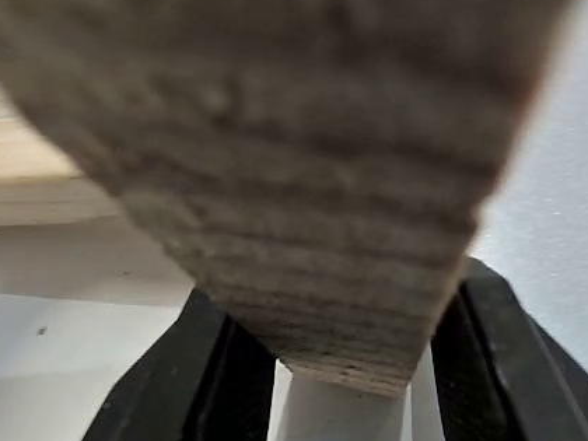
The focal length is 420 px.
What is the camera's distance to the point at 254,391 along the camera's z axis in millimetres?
75

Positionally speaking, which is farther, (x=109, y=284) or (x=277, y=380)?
(x=109, y=284)

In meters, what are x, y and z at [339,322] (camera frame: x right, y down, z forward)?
(0.007, 0.016, 0.064)

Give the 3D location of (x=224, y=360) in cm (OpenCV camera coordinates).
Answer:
(-1.0, 2.0, 6.2)

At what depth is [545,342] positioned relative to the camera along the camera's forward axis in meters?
0.057

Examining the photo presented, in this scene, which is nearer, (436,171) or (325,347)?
(436,171)

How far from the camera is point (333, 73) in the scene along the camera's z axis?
0.097 ft

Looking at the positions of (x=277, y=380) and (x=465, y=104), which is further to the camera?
(x=277, y=380)

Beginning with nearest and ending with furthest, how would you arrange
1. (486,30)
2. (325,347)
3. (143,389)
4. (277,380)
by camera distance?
(486,30) → (143,389) → (325,347) → (277,380)

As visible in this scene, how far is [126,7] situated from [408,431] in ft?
0.305

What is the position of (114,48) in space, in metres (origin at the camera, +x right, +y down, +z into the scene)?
(-0.013, -0.012, 0.032)

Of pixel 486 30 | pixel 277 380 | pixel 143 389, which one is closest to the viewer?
pixel 486 30

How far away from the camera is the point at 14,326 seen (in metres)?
0.130

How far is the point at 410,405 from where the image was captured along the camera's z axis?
0.093m

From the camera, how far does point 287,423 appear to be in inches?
3.86

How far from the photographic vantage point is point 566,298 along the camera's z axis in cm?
9.5

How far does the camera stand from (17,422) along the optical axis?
0.380 ft

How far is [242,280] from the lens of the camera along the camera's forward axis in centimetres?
5.9

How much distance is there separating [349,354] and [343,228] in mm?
45

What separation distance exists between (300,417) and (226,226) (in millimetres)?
67
